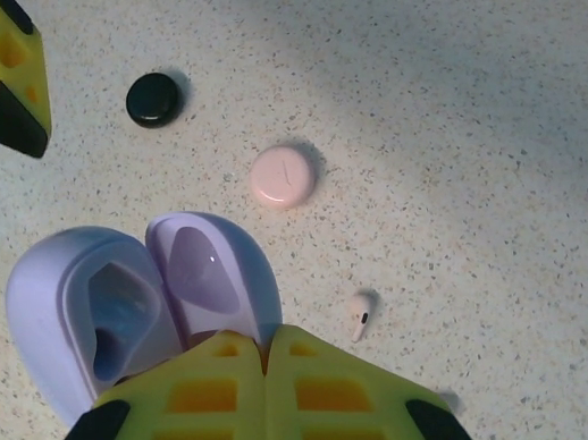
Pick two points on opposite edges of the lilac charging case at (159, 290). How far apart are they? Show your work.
Physical size: about 4.6 cm
Opposite edges: (17, 348), (260, 250)
Size in the image = sqrt((260 - 17)^2 + (348 - 250)^2) = 262 px
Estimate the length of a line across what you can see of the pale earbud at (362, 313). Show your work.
Physical size: about 2.8 cm
Opposite edges: (362, 293), (362, 335)
Size in the image = 335 - 293 = 42 px
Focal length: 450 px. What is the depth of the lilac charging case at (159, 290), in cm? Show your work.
Distance = focal length * physical size / size in the image = 450 * 4.6 / 262 = 7.9 cm
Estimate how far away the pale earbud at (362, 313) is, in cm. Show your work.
Distance = focal length * physical size / size in the image = 450 * 2.8 / 42 = 30.0 cm
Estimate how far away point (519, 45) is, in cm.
33.4
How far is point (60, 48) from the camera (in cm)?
43.2
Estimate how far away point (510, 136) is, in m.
0.320
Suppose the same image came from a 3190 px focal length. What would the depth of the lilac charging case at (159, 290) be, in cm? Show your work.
Distance = focal length * physical size / size in the image = 3190 * 4.6 / 262 = 56.0 cm
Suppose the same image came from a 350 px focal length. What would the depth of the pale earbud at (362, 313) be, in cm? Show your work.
Distance = focal length * physical size / size in the image = 350 * 2.8 / 42 = 23.3 cm
